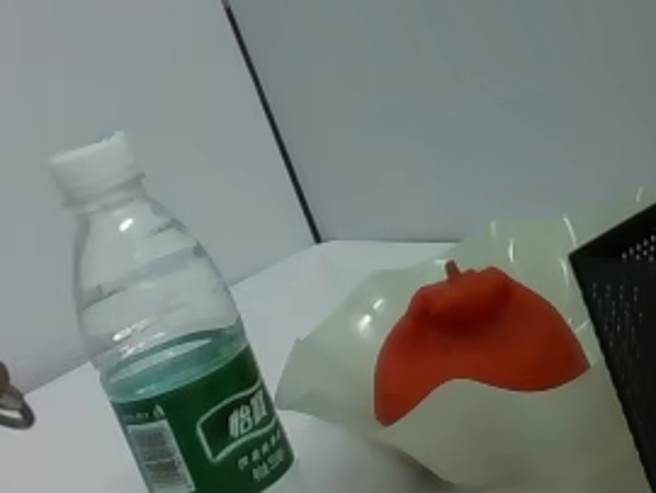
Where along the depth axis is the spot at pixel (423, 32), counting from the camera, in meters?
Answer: 0.869 m
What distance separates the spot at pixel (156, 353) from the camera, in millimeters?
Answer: 570 mm
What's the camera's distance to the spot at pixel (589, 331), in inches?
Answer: 26.5 in
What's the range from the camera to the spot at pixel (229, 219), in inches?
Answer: 41.3 in
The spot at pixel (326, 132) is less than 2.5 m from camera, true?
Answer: yes
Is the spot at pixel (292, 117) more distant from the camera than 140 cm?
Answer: no
